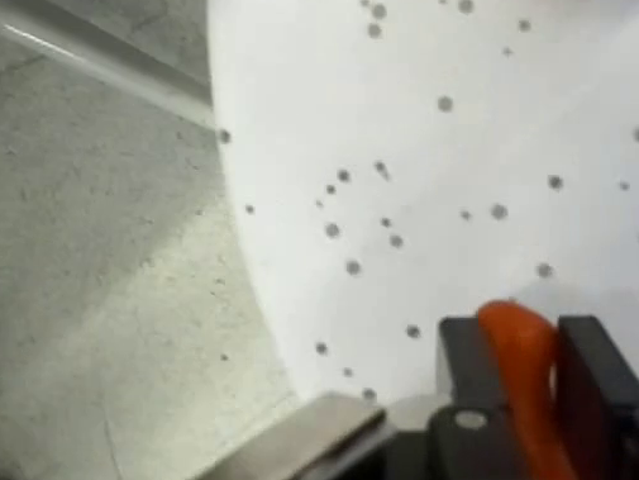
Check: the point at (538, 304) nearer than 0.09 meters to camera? No
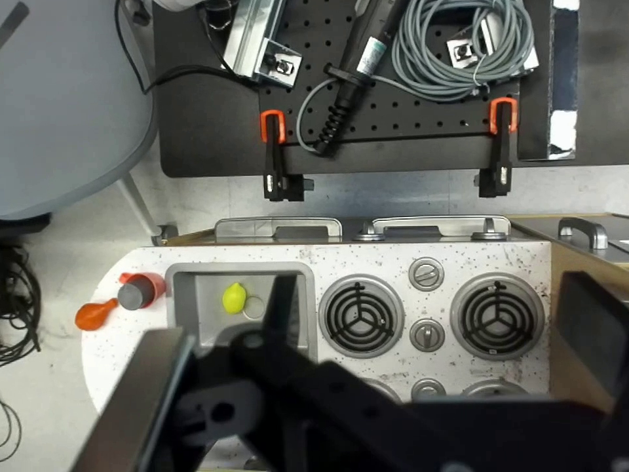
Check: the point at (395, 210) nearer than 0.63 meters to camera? No
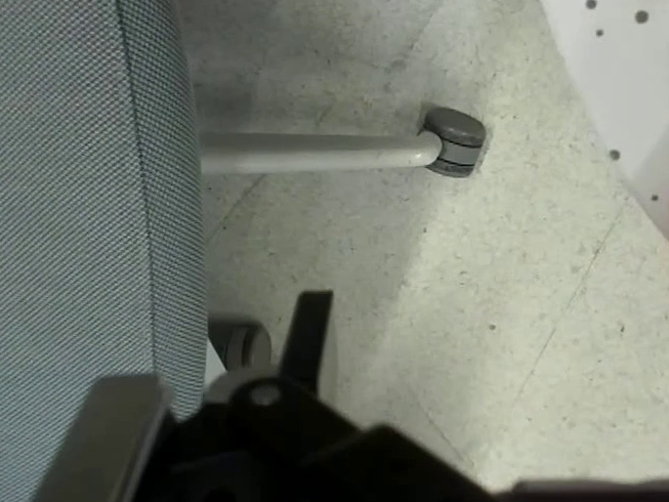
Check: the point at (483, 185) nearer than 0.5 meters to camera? No
